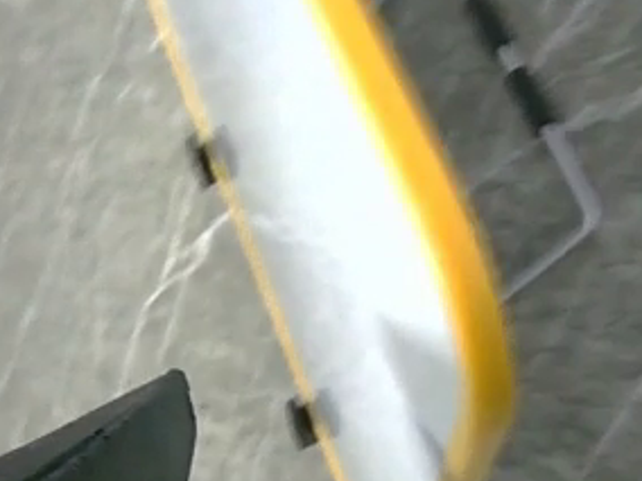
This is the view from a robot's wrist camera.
- Please report the distance between the lens and point (473, 1). Answer in centimetres.
- about 36.3 centimetres
- For this image, determine the depth of point (446, 95). Answer in centimetres.
- about 37.1 centimetres
- Please tell me the depth of point (539, 5) as seen from the camera. Answer in centimetres.
- about 33.8 centimetres
- Which one is closer up, point (39, 274) or point (432, 195)?
- point (432, 195)
- Distance of point (532, 457) from the lens (centimetres)?
- about 32.5 centimetres
- Estimate the distance between the camera and point (600, 256). Answer in centimetres.
- about 30.9 centimetres
